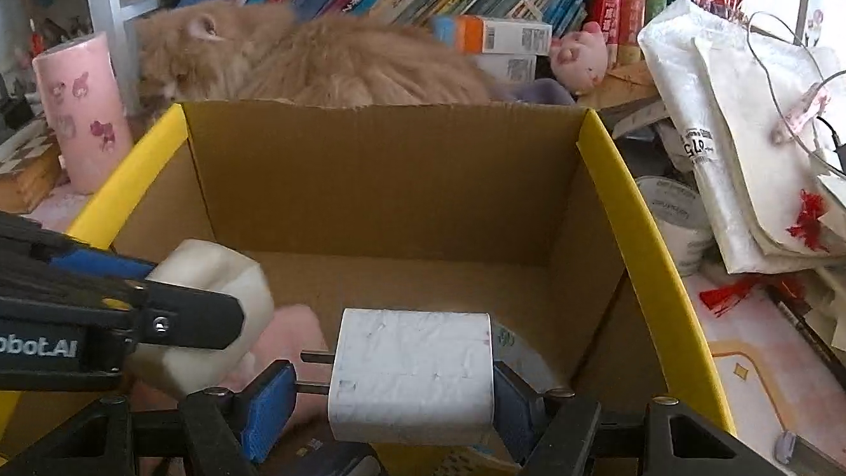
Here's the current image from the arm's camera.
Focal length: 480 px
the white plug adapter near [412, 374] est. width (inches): 2
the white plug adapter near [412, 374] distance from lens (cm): 13
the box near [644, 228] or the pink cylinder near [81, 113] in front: box
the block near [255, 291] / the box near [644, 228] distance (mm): 144
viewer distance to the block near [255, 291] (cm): 16
